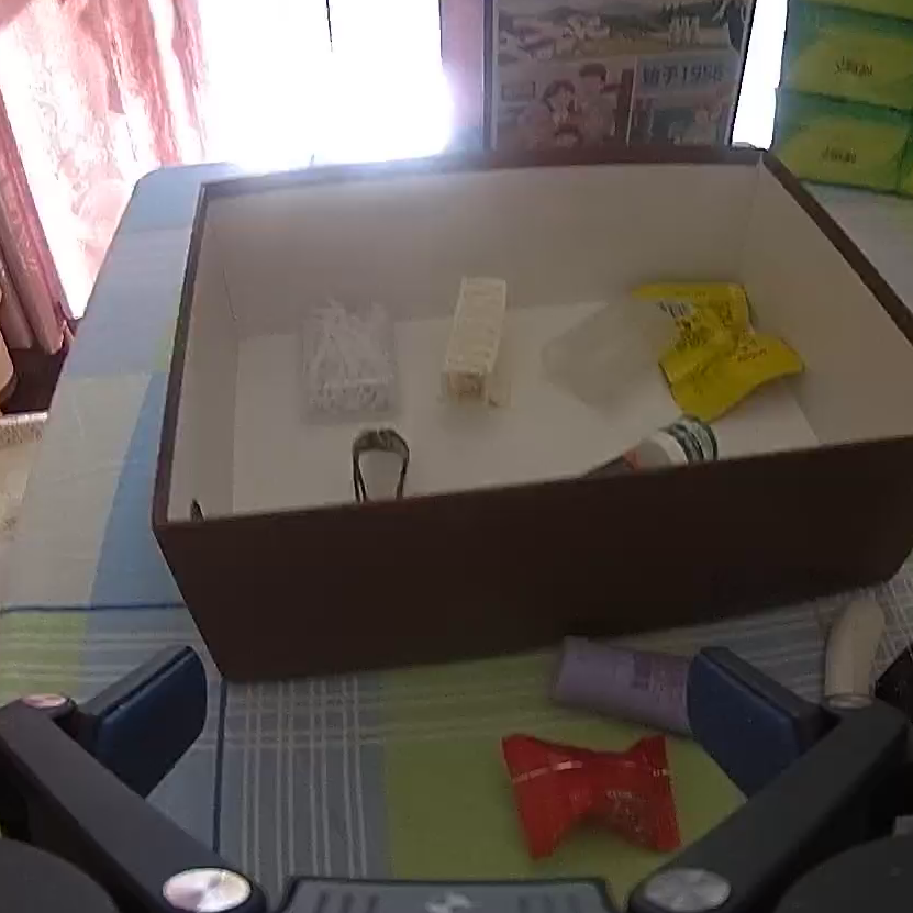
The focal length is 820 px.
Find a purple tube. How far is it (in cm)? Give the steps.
Position in the image: (625, 681)
Edges: (620, 720), (632, 647)
Span in the image = sqrt((632 - 620)^2 + (720 - 647)^2) = 74 px
True span: about 3.2 cm
Distance = focal length * true span / span in the image = 820 * 3.2 / 74 = 35.5 cm
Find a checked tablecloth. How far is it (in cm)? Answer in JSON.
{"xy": [311, 746], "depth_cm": 33.8}
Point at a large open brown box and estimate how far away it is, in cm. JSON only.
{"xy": [553, 576], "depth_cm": 32.3}
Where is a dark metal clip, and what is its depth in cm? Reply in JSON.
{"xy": [379, 459], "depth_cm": 43.3}
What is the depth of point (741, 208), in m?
0.491
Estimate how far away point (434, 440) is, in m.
0.458
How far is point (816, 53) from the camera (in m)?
0.580
